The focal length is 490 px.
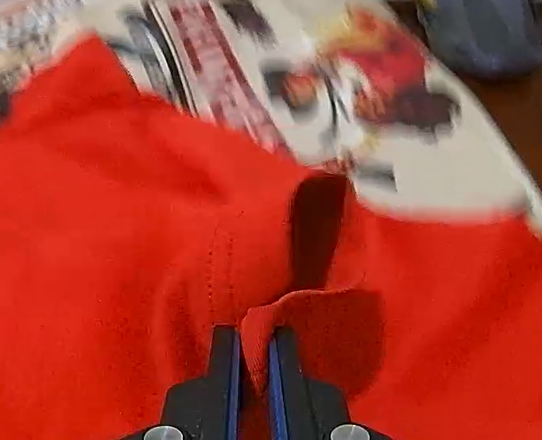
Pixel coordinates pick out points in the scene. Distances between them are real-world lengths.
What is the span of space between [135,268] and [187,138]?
0.14 m

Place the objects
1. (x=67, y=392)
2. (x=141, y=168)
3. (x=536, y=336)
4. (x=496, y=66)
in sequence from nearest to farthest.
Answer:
(x=67, y=392), (x=536, y=336), (x=141, y=168), (x=496, y=66)

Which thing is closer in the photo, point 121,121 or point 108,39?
point 121,121

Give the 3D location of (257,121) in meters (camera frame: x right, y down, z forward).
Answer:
(-0.010, -0.073, 0.357)

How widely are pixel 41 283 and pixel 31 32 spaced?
1.138 ft

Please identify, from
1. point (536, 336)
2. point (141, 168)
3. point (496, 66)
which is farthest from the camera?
point (496, 66)

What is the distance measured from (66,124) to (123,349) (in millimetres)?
193

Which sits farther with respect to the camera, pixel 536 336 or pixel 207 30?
pixel 207 30

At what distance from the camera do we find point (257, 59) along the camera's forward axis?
0.38 meters

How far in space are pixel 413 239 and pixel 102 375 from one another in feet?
0.59

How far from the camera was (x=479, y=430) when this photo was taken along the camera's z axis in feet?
0.59

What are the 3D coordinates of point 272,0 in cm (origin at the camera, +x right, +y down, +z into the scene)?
(0.4, -19.9, 41.4)

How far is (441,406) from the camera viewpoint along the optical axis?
197 mm

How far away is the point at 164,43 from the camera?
364 mm

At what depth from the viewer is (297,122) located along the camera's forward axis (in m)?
0.36

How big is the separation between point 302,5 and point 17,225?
0.33m

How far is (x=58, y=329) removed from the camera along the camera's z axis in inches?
6.32

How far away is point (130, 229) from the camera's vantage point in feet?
0.65

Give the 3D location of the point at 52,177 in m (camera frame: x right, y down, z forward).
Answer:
(-0.121, -0.024, 0.253)

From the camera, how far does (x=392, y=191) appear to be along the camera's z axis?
0.31 meters

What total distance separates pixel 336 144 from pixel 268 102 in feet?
0.21

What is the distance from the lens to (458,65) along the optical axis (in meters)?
1.14

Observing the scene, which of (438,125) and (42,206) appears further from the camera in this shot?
(438,125)
